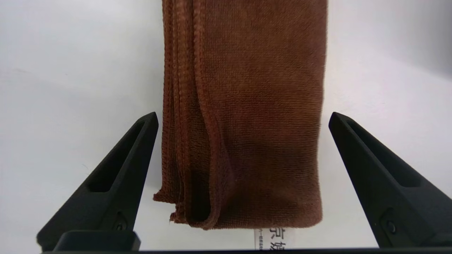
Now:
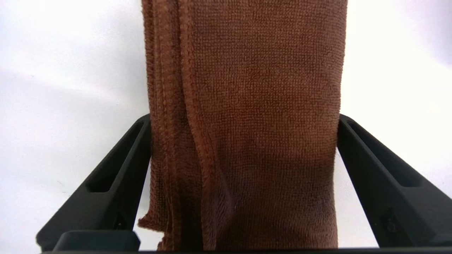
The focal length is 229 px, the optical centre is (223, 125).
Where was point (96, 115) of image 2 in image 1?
[115, 108]
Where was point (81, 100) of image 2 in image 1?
[102, 94]
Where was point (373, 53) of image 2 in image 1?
[355, 55]
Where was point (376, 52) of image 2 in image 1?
[357, 54]
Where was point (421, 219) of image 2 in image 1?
on the gripper
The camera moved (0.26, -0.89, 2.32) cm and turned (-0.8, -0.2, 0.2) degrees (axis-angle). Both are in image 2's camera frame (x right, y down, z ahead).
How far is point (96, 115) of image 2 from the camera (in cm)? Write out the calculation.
In image 1: (115, 108)
Lens distortion: small
With the camera's turn undone = (115, 108) rotated by (0.8, 0.2, -0.2) degrees = (116, 105)
Parallax in x = 116 − 96 = 20 px
Pixels from centre = 116 − 223 = -107 px
Depth = (focal length × move right − pixels from centre × move ahead) / parallax = (229 × 0.26 − (-107) × 2.32) / 20 = (59.54 − (-248.24)) / 20 = 307.78 / 20 = 15.4 cm
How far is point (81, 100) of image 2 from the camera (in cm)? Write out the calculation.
In image 1: (102, 94)
Lens distortion: small
With the camera's turn undone = (102, 94) rotated by (0.8, 0.2, -0.2) degrees = (103, 91)
Parallax in x = 103 − 81 = 22 px
Pixels from centre = 103 − 223 = -120 px
Depth = (focal length × move right − pixels from centre × move ahead) / parallax = (229 × 0.26 − (-120) × 2.32) / 22 = (59.54 − (-278.4)) / 22 = 337.94 / 22 = 15.4 cm
